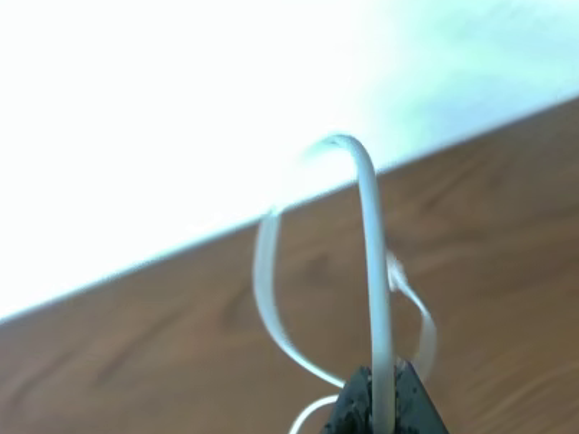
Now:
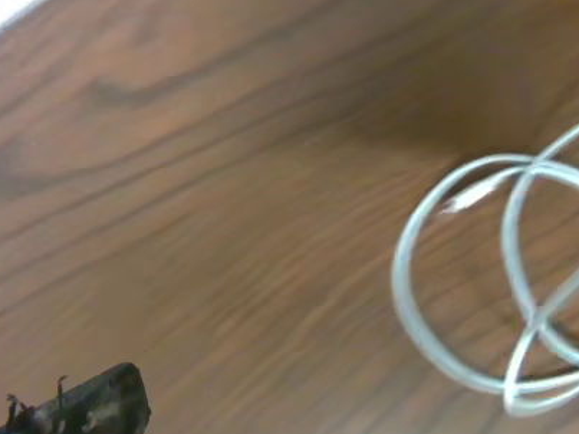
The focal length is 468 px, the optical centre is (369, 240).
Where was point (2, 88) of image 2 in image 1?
[339, 211]
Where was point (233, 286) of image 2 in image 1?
[470, 360]
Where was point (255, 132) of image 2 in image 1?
[498, 270]
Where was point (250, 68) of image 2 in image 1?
[500, 233]
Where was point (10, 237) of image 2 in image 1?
[325, 299]
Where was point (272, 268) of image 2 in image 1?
[498, 354]
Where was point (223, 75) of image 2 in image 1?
[482, 233]
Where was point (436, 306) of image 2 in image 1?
out of view
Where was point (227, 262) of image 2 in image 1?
[468, 344]
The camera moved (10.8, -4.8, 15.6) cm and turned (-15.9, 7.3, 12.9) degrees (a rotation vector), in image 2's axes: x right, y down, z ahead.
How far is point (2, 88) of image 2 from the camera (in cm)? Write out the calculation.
In image 1: (339, 211)
Lens distortion: small
Without the rotation = (339, 211) rotated by (15.9, -7.3, -12.9) degrees = (253, 89)
Shift in x = 253 - 2 = 251 px
Pixels from centre = 253 - 369 = -116 px
Depth = (focal length * move right - pixels from centre * move ahead) / shift = (468 * 10.8 - (-116) * 15.6) / 251 = (5054.4 - (-1809.6)) / 251 = 6864 / 251 = 27.3 cm
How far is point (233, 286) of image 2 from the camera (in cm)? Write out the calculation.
In image 1: (470, 360)
Lens distortion: small
Without the rotation = (470, 360) rotated by (15.9, -7.3, -12.9) degrees = (416, 210)
Shift in x = 416 - 233 = 183 px
Pixels from centre = 416 - 369 = 47 px
Depth = (focal length * move right - pixels from centre * move ahead) / shift = (468 * 10.8 - 47 * 15.6) / 183 = (5054.4 - 733.2) / 183 = 4321.2 / 183 = 23.6 cm
